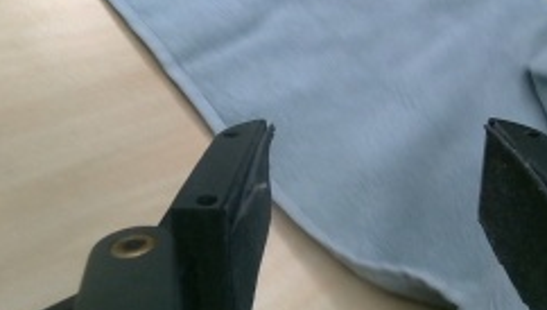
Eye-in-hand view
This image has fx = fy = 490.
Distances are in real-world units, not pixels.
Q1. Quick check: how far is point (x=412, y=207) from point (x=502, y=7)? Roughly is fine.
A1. about 0.23 m

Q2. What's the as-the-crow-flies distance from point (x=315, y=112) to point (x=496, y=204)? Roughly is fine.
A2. about 0.18 m

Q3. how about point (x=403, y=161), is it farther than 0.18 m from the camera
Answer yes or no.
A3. yes

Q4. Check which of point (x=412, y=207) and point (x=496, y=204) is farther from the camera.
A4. point (x=412, y=207)

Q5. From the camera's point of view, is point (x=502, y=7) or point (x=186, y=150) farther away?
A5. point (x=502, y=7)

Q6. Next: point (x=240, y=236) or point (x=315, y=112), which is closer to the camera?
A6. point (x=240, y=236)

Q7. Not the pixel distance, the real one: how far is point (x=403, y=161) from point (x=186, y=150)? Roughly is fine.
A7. about 0.11 m

